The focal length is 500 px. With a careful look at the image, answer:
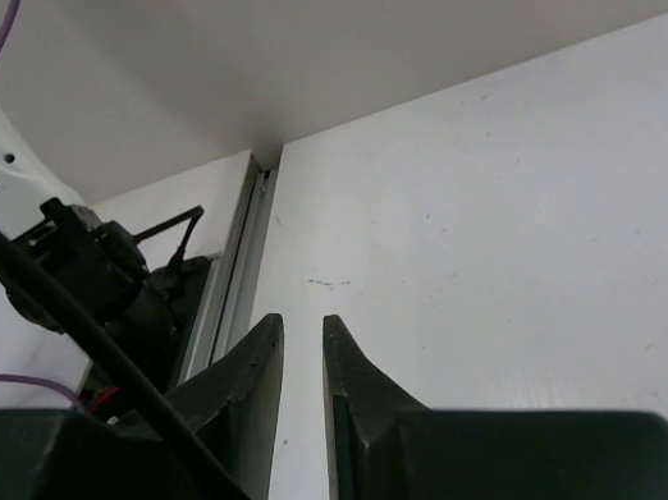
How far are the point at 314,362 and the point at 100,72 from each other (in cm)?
43.5

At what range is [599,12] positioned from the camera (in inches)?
20.57

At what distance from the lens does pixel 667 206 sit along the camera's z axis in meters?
0.35

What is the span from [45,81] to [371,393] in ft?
2.11

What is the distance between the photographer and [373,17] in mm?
530

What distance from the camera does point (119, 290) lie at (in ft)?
1.19

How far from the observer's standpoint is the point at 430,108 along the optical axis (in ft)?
1.85

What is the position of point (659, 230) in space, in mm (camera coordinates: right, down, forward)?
(216, -13, 336)

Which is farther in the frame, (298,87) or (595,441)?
(298,87)

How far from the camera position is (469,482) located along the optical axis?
3.1 centimetres

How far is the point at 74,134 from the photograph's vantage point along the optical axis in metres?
0.63

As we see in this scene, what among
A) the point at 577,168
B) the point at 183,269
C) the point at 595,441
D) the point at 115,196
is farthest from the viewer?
the point at 115,196

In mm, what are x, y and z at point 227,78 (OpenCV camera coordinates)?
(-123, -197, 576)

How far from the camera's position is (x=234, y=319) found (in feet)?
1.46

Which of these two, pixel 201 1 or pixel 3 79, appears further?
pixel 3 79

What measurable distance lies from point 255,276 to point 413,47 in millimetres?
303

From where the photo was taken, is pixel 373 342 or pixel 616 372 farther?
pixel 373 342

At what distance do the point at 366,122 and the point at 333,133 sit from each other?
0.137 ft

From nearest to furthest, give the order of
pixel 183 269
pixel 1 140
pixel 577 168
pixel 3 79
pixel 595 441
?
pixel 595 441
pixel 1 140
pixel 577 168
pixel 183 269
pixel 3 79

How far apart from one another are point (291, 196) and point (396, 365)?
26.0 centimetres

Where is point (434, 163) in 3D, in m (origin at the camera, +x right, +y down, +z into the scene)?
(0.096, -0.083, 0.486)

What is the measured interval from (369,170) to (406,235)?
0.12 meters

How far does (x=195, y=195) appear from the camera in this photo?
612 millimetres
